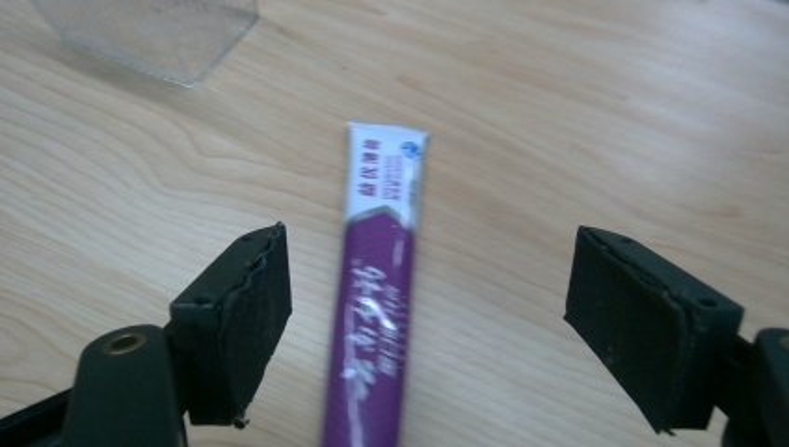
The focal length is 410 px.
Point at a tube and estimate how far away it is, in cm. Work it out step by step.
Position in the image: (376, 298)
Opposite edges: (339, 284), (409, 290)
Apparent span = √((409 − 339)² + (290 − 284)²) = 70 px
Physical span ≈ 3.1 cm
Distance = focal length × physical span ÷ apparent span = 410 × 3.1 ÷ 70 = 18.2 cm
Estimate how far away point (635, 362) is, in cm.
7.5
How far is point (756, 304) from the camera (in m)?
0.207
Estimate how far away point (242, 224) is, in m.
0.204
